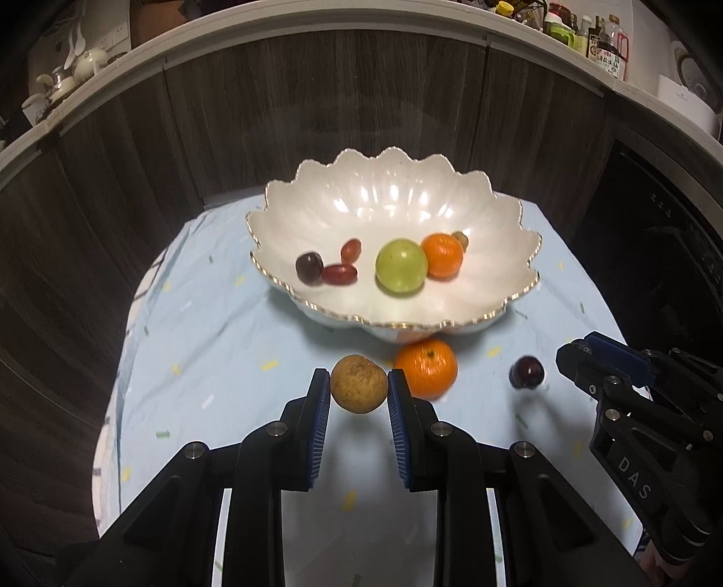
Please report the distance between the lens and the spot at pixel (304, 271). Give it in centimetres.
24.7cm
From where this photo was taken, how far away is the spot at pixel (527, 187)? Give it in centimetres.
55.4cm
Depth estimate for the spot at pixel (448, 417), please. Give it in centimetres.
19.3cm
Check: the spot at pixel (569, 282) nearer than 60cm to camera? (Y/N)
Y
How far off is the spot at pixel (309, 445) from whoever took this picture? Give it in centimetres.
7.1cm
